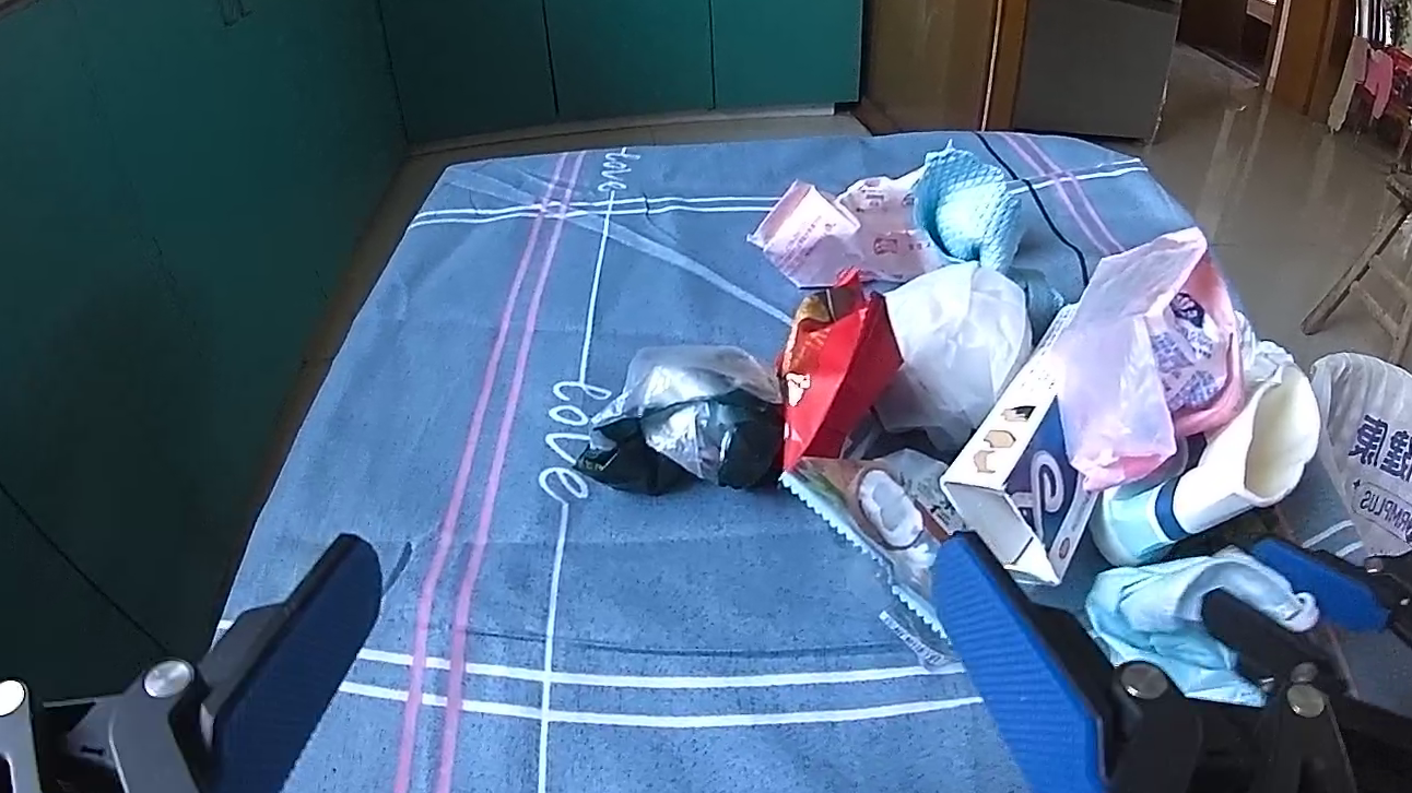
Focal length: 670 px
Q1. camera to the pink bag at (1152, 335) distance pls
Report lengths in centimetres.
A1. 15 centimetres.

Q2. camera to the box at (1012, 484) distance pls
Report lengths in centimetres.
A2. 18 centimetres.

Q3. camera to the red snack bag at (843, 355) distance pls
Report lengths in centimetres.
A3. 21 centimetres.

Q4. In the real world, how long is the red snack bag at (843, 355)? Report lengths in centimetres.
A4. 6 centimetres.

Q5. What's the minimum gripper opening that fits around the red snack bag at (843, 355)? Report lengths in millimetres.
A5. 37 millimetres.

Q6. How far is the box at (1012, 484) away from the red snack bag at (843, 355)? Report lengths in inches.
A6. 3 inches.

